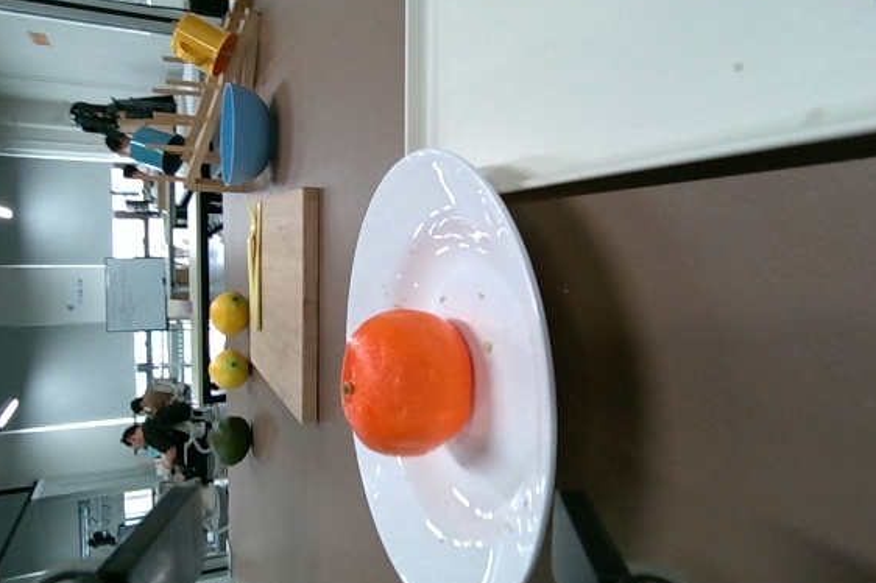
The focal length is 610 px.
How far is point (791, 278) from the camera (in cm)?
15.9
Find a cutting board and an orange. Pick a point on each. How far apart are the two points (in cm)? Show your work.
Cutting board: pixel (286, 343), depth: about 66.6 cm
Orange: pixel (407, 359), depth: about 27.6 cm
Offset in the image plane: about 14.7 cm
Depth offset = 66.6 - 27.6 = 39.0 cm
Total distance = sqrt(offset in the image plane^2 + depth offset^2) = sqrt(14.7^2 + 39.0^2) = 41.7 cm
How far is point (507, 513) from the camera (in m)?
0.25
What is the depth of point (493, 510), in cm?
26.7
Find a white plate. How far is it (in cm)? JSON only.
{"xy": [459, 512], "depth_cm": 29.1}
